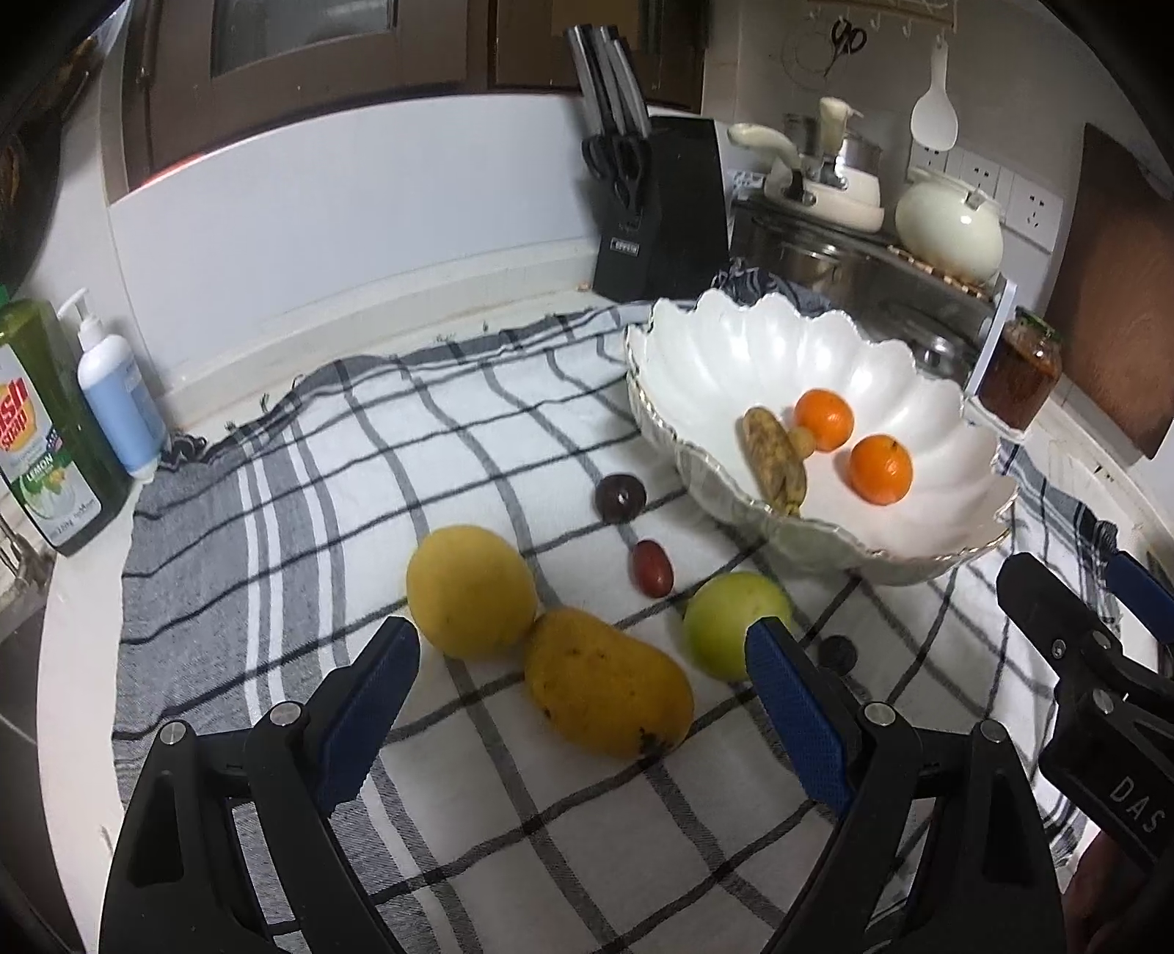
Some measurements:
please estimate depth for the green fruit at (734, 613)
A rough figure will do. Depth: 17 centimeters.
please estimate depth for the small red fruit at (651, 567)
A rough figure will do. Depth: 21 centimeters.
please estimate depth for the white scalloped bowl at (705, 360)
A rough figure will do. Depth: 34 centimeters.
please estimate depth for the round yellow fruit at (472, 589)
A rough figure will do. Depth: 17 centimeters.
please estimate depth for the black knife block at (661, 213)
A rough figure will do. Depth: 39 centimeters.
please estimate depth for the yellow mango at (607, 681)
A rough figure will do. Depth: 15 centimeters.
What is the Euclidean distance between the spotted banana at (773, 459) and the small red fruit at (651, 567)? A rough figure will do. Looks like 10 centimeters.
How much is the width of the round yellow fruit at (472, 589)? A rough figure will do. roughly 5 centimeters
